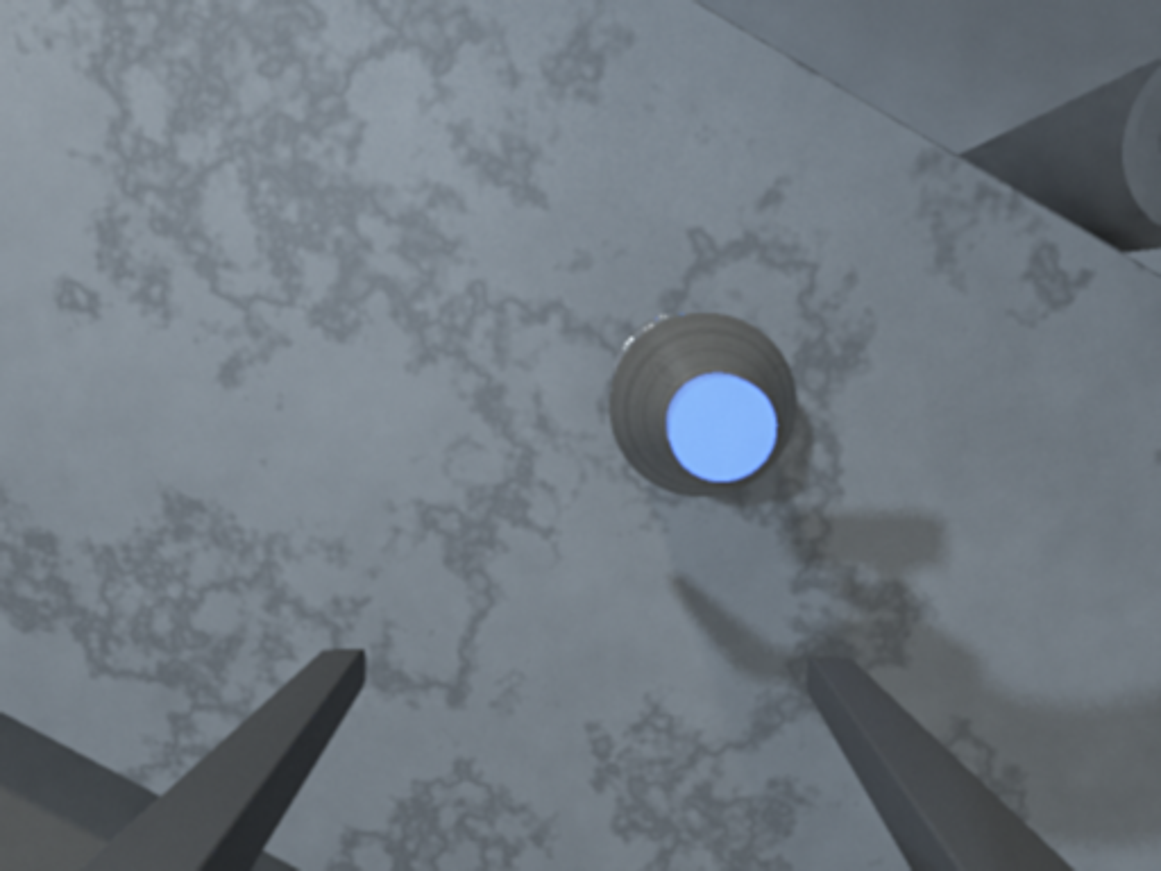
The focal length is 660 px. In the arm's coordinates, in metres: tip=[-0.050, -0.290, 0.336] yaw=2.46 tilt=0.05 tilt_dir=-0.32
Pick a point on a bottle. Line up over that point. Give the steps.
Bottle: pixel (708, 409)
Going straight down, the gripper lands at: (610, 430)
Gap right in the picture ≈ 0.030 m
Gap up in the picture ≈ 0.033 m
Picture right, in the arm's axes = (cos(yaw), sin(yaw)) = (cos(2.46), sin(2.46)) = (-0.777, 0.630)
Picture up, in the arm's axes = (-sin(yaw), cos(yaw)) = (-0.630, -0.777)
Move = gap right × picture right + gap up × picture up = 0.030 × (-0.777, 0.630) + 0.033 × (-0.630, -0.777) = (-0.044, -0.007) m
New position = tip + move = (-0.050, -0.290) + (-0.044, -0.007) = (-0.094, -0.297) m
Distance to move = √((-0.044)² + (-0.007)²) = 0.045 m
Lined up before moving (within 0.02 m)? 0.045 ≥ 0.02, so no
